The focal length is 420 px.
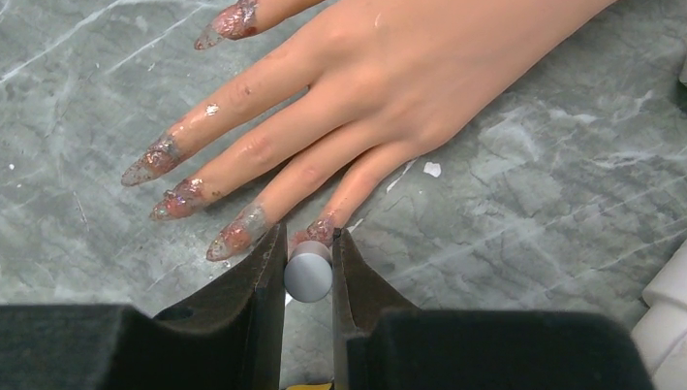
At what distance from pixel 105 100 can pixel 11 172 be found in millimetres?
63

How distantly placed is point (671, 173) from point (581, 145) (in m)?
0.04

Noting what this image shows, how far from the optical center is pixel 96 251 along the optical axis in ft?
0.65

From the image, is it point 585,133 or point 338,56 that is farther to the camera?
point 585,133

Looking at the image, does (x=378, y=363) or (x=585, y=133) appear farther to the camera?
(x=585, y=133)

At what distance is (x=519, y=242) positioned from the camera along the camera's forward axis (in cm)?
17.8

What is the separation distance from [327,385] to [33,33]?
227mm

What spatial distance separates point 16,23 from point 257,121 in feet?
0.48

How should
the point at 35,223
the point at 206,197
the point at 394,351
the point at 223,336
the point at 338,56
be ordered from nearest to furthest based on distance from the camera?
the point at 394,351
the point at 223,336
the point at 338,56
the point at 206,197
the point at 35,223

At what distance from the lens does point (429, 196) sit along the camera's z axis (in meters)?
0.18

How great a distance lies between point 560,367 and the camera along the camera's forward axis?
0.03m

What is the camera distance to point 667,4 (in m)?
0.18

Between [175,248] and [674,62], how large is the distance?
23.0 centimetres

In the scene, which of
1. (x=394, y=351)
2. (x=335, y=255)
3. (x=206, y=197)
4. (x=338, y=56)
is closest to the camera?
(x=394, y=351)

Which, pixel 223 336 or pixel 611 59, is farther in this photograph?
pixel 611 59

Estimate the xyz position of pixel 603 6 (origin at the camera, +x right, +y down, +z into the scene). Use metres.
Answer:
(0.090, -0.066, 0.147)

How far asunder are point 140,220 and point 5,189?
0.08 metres

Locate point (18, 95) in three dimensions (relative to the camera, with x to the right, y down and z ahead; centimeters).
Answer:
(-16.8, -5.1, 20.7)

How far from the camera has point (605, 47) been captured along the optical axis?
7.00 inches

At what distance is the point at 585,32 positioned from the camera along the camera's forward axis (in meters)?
0.18

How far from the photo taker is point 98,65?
0.666 ft

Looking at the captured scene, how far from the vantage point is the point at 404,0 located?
141 millimetres

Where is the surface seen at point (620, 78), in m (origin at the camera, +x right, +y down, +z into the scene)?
(0.115, -0.049, 0.177)
